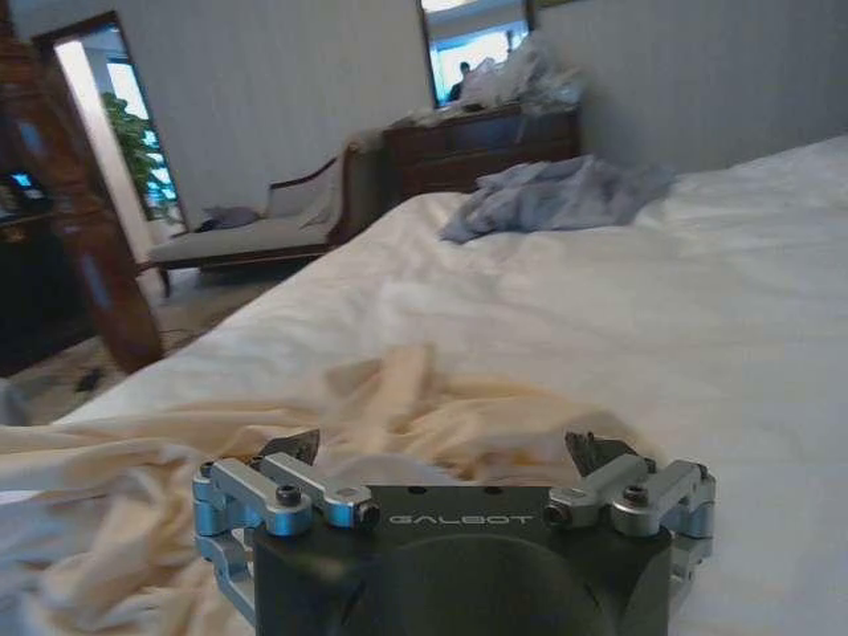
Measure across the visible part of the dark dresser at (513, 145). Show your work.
Real size: about 113.0 cm
Edge pixels: (392, 162), (579, 136)
Size in pixels = sqrt((579 - 392)^2 + (162 - 136)^2) = 189 px
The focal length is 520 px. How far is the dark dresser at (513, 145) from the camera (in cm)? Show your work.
Depth = focal length * real size / size in pixels = 520 * 113.0 / 189 = 310.9 cm
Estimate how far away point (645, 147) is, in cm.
326.4
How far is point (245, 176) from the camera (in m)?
4.179
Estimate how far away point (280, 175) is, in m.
4.078
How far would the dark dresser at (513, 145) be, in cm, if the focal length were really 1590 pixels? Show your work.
Depth = focal length * real size / size in pixels = 1590 * 113.0 / 189 = 950.6 cm
